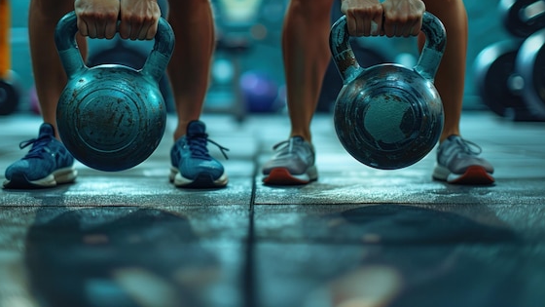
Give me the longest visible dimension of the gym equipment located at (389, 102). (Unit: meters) 0.28 m
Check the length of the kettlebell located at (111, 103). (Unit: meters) 0.28 m
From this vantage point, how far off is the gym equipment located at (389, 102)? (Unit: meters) 1.49 m
